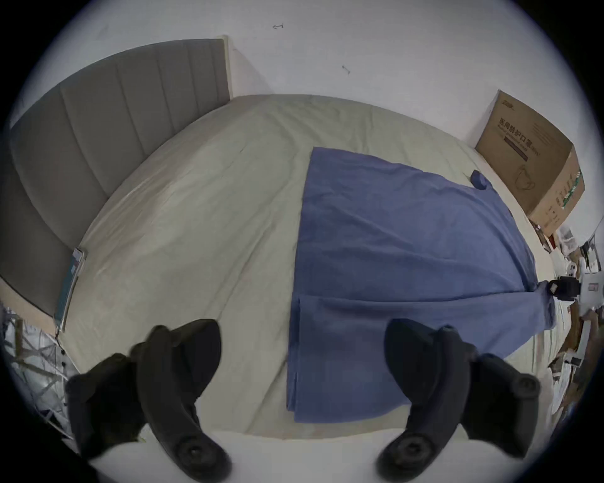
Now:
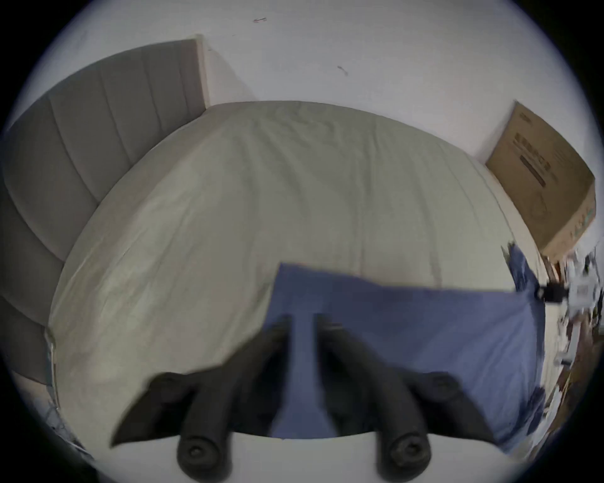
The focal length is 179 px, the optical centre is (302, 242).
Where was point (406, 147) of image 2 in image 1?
[396, 125]
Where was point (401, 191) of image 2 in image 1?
[388, 145]
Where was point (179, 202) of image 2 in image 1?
[237, 143]
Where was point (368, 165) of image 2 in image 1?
[365, 131]
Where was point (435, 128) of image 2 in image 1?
[424, 116]
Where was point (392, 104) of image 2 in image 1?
[386, 97]
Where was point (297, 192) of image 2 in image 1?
[319, 139]
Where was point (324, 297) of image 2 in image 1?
[342, 177]
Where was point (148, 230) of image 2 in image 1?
[214, 156]
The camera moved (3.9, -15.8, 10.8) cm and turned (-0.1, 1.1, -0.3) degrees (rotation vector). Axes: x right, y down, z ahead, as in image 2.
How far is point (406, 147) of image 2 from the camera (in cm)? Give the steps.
In image 1: (396, 125)
Lens distortion: too large to triangulate
Depth by eye ≈ 40.5 cm
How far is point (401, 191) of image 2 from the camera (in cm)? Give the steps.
In image 1: (388, 145)
Lens distortion: too large to triangulate
Depth by eye ≈ 27.3 cm
